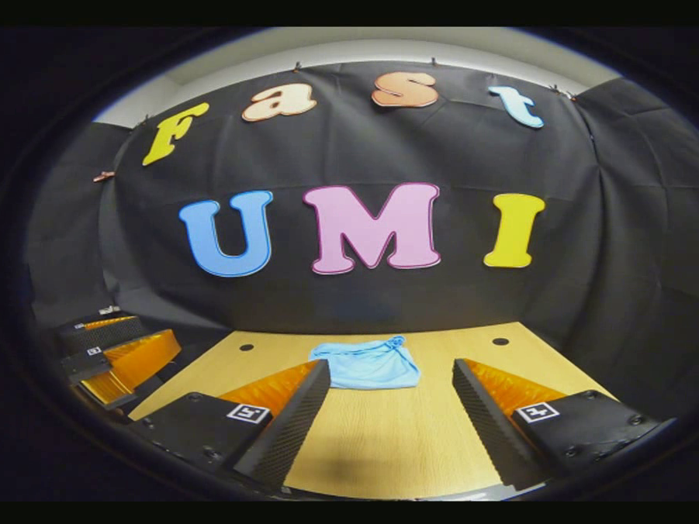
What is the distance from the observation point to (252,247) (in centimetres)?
69.3

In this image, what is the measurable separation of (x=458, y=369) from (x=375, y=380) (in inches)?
20.95

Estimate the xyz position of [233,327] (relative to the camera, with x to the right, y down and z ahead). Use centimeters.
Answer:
(-48.6, 28.3, 82.3)

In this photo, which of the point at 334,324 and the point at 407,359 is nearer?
the point at 407,359

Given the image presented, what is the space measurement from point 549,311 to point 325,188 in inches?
37.11

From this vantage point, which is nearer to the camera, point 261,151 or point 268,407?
point 268,407

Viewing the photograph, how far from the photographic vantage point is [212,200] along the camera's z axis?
619mm

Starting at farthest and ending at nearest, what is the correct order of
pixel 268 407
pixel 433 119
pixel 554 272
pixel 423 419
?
pixel 554 272
pixel 433 119
pixel 423 419
pixel 268 407

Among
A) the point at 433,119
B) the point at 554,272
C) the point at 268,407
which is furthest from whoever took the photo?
the point at 554,272

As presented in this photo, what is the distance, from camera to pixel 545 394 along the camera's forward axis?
6.0 cm

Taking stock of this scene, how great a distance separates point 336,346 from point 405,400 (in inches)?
12.97

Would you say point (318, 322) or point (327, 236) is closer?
point (327, 236)

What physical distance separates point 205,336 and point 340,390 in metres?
0.647

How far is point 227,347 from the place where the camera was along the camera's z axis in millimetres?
778

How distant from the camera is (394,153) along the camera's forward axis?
0.553 metres

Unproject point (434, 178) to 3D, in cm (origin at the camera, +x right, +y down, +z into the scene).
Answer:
(21.6, -26.0, 56.5)

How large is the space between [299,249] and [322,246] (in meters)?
0.072

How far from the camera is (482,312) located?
0.720 meters

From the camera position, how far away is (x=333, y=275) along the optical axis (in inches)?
28.06

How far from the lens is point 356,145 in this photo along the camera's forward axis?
55.3 cm

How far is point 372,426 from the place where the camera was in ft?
1.252

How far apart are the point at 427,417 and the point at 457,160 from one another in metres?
0.742

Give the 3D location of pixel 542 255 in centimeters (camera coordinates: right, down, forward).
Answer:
(65.2, -4.2, 59.8)
